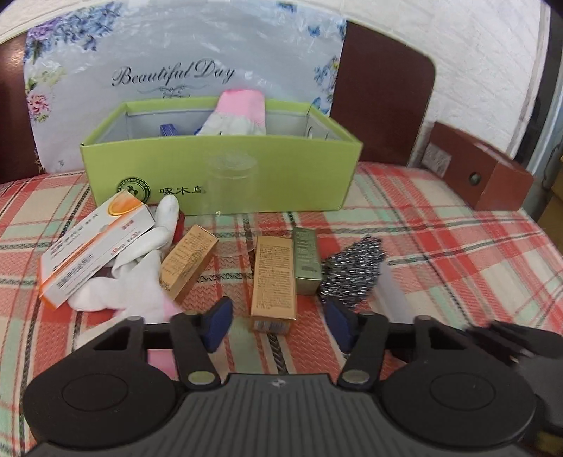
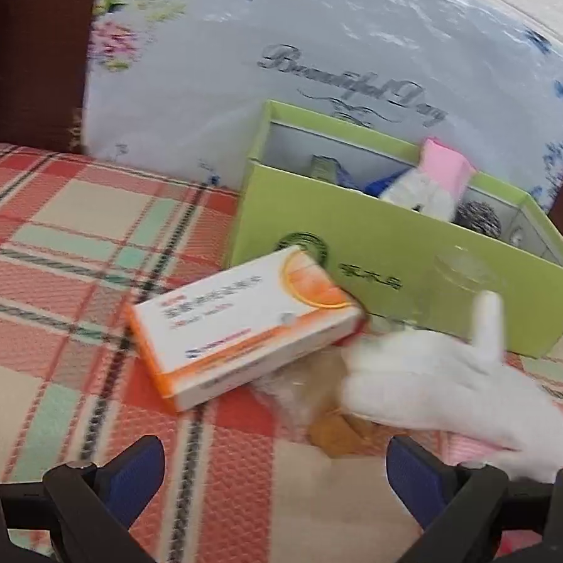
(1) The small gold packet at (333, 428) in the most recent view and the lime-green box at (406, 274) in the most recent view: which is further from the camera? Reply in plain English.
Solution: The lime-green box is further away.
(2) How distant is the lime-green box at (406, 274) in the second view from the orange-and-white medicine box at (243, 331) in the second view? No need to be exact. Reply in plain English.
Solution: The distance is about 132 millimetres.
